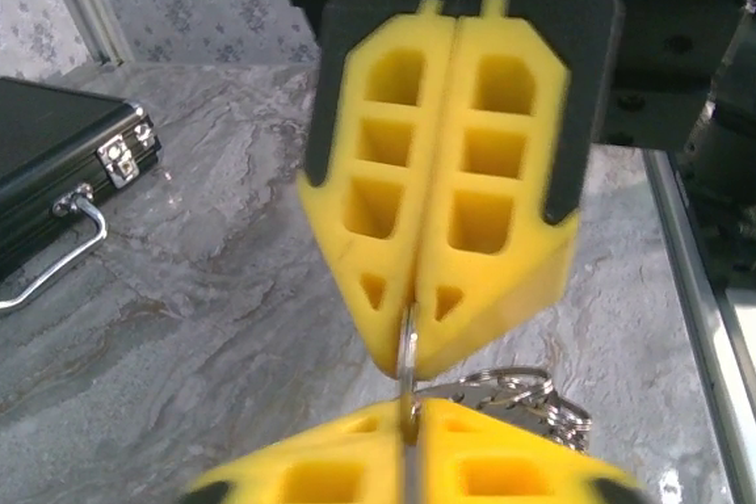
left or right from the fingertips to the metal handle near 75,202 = left
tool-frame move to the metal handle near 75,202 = left by 265 mm, down by 80 mm and forward by 307 mm
